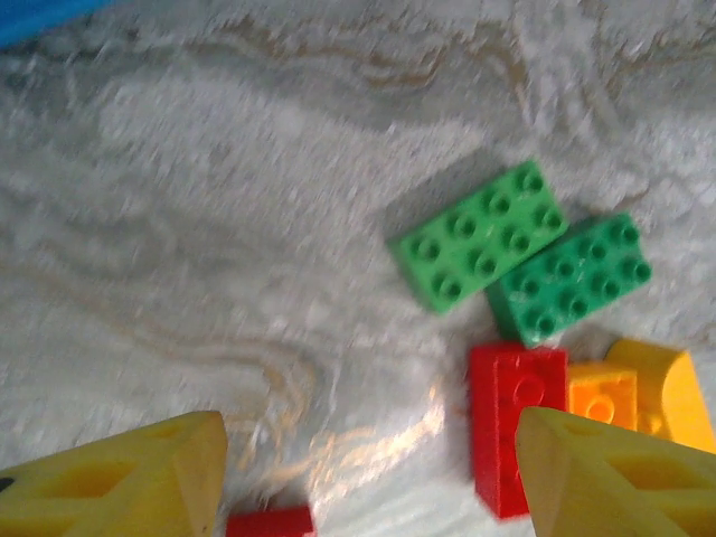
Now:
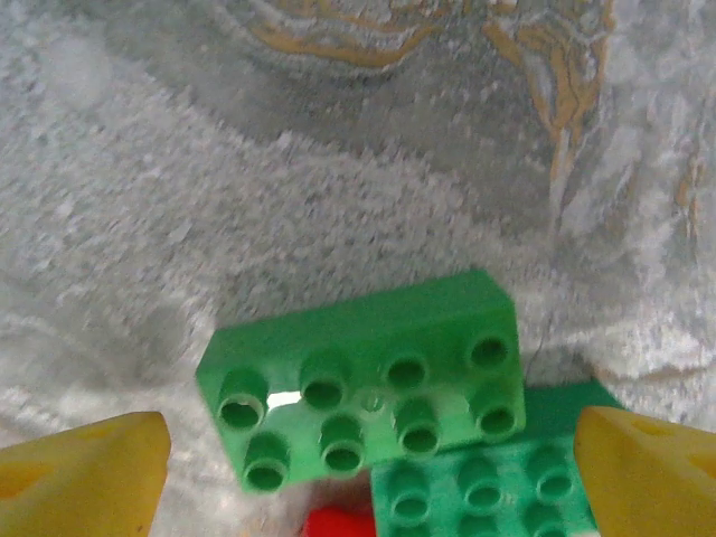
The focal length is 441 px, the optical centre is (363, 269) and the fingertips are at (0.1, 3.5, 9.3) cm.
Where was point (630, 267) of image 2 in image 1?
[580, 145]
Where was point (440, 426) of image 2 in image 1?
[527, 236]
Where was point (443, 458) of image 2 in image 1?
[534, 259]
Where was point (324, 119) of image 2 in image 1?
[408, 112]
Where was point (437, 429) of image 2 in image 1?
[527, 236]
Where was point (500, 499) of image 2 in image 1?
[574, 271]
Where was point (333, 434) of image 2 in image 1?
[477, 255]
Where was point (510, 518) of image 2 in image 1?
[583, 287]
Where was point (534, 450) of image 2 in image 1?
[579, 240]
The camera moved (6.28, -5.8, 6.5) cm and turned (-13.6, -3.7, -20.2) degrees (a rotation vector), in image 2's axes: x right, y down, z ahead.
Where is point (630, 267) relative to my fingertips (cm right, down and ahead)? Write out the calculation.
Same point in image 1: (580, 145)
Lens distortion: small
With the camera's turn undone = (580, 145) rotated by (13.6, 3.7, 20.2) degrees = (689, 119)
Disparity in y = 119 − 267 = -148 px
Pixels from centre = 119 − 269 = -150 px
Depth = (focal length × move down − pixels from centre × move ahead) / disparity = (441 × (-5.8) − (-150) × 6.5) / (-148) = (-2557.8 − (-975)) / (-148) = -1582.8 / (-148) = 10.7 cm
Right of the camera = (x − centre x) × depth / focal length = (630 − 363) × 10.7 / 441 = 6.5 cm
Down from the camera = (y − centre y) × depth / focal length = (267 − 269) × 10.7 / 441 = 0.0 cm
From the fingertips = (right, down, depth) − fingertips = (6.5, 0.0, 10.7) − (0.1, 3.5, 9.3) = (6.4, -3.5, 1.4) cm
Between the fingers? no
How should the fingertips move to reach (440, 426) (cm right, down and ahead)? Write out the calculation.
Same point in image 1: (527, 236)
Lens distortion: small
With the camera's turn undone = (527, 236) rotated by (13.6, 3.7, 20.2) degrees = (586, 196)
Disparity in y = 196 − 426 = -230 px
Pixels from centre = 196 − 269 = -73 px
Depth = (focal length × move down − pixels from centre × move ahead) / disparity = (441 × (-5.8) − (-73) × 6.5) / (-230) = (-2557.8 − (-474.5)) / (-230) = -2083.3 / (-230) = 9.1 cm
Right of the camera = (x − centre x) × depth / focal length = (440 − 363) × 9.1 / 441 = 1.6 cm
Down from the camera = (y − centre y) × depth / focal length = (426 − 269) × 9.1 / 441 = 3.2 cm
From the fingertips = (right, down, depth) − fingertips = (1.6, 3.2, 9.1) − (0.1, 3.5, 9.3) = (1.5, -0.3, -0.2) cm
Between the fingers? yes
